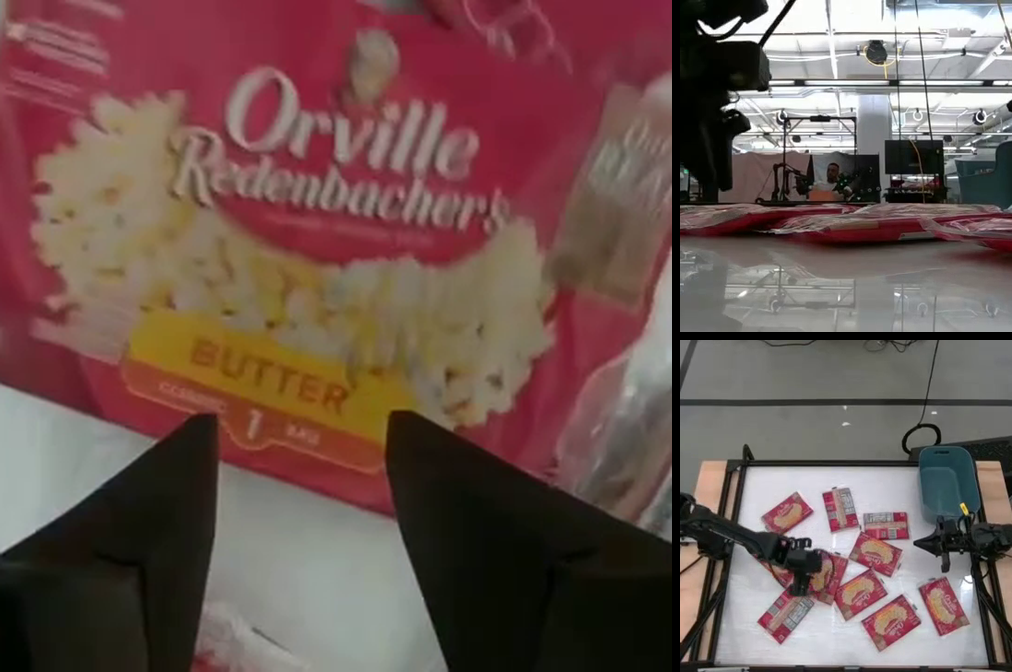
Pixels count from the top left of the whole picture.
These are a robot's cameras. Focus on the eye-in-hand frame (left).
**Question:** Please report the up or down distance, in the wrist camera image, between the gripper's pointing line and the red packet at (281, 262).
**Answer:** up by 28 mm

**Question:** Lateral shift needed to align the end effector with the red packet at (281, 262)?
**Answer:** left by 4 mm

